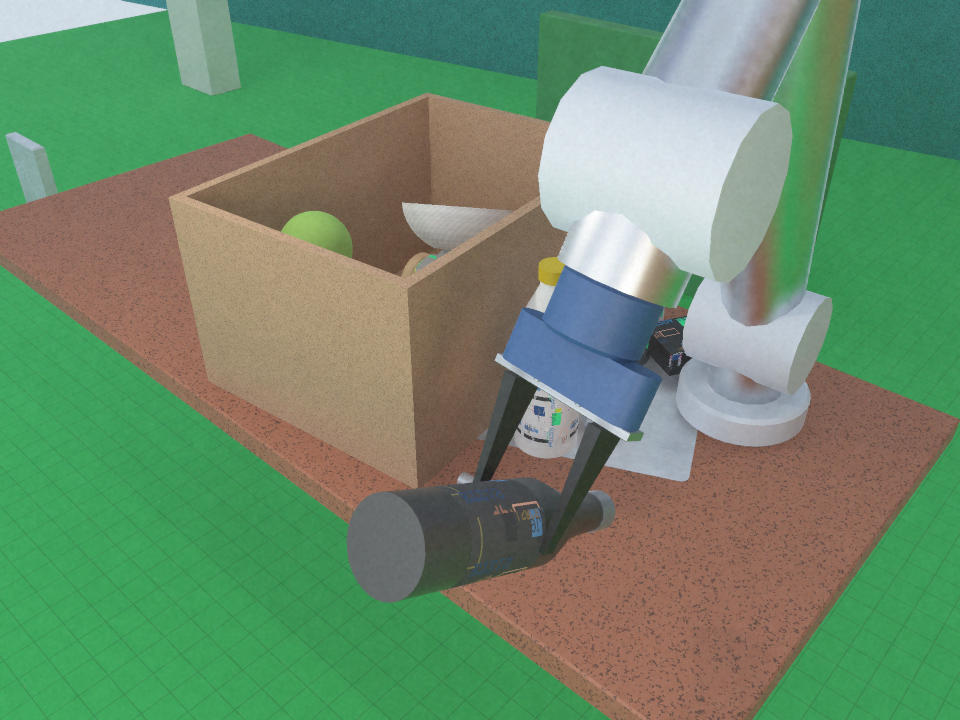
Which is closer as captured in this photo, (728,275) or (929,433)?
(728,275)

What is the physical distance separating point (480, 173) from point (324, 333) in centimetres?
40.2

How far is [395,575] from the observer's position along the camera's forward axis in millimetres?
469

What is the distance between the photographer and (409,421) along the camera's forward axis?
776mm

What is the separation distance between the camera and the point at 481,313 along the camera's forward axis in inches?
31.68

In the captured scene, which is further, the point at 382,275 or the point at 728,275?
the point at 382,275

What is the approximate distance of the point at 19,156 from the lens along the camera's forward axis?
2.278 metres

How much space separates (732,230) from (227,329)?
1.883 feet

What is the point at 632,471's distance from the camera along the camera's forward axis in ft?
2.761

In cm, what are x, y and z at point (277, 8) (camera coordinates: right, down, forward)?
(-108.4, -188.1, 463.1)

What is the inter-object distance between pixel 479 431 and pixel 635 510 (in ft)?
0.588

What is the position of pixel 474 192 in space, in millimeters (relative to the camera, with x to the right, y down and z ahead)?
(-7, -217, 1120)

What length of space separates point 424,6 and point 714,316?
3708 millimetres

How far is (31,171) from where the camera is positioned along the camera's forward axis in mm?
2265

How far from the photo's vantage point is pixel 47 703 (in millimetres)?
1343

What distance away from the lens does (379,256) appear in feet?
3.674

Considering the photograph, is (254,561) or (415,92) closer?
(254,561)
